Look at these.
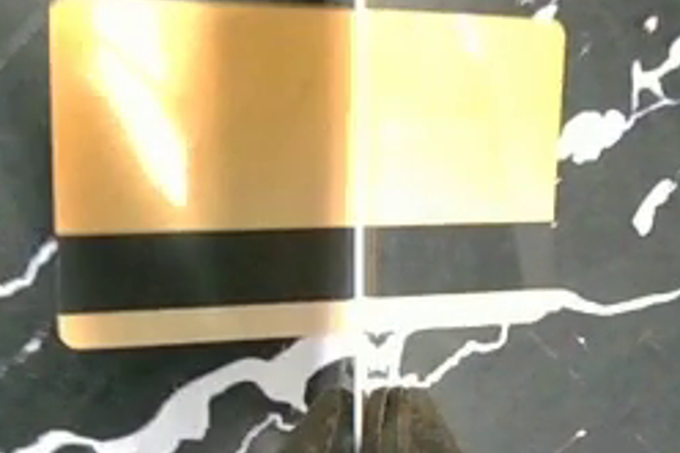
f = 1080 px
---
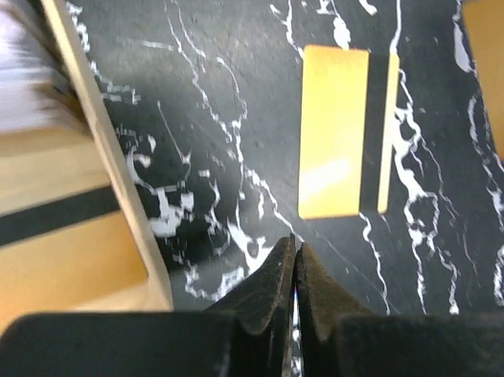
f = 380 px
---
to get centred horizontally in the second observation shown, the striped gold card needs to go left.
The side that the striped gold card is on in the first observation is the left.
